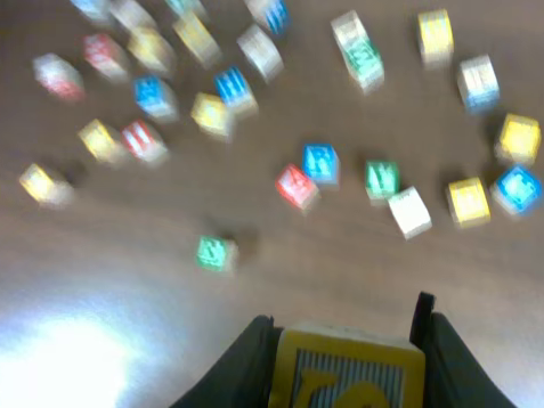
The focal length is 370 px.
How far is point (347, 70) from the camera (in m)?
0.437
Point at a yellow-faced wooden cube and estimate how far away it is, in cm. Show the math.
Pixel: (211, 115)
Edge pixels: (206, 130), (220, 99)
Apparent span = sqrt((220 - 206)^2 + (130 - 99)^2) = 34 px
Real span: about 3.9 cm
Depth = focal length * real span / apparent span = 370 * 3.9 / 34 = 42.4 cm
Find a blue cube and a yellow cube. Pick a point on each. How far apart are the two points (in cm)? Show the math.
Blue cube: at (518, 187), depth: about 35.2 cm
Yellow cube: at (518, 145), depth: about 35.7 cm
Gap across the image: about 4.1 cm
Depth gap = 35.7 - 35.2 = 0.5 cm
Distance = sqrt(gap across the image^2 + depth gap^2) = sqrt(4.1^2 + 0.5^2) = 4.1 cm
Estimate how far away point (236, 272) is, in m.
0.421
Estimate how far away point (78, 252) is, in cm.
45.9
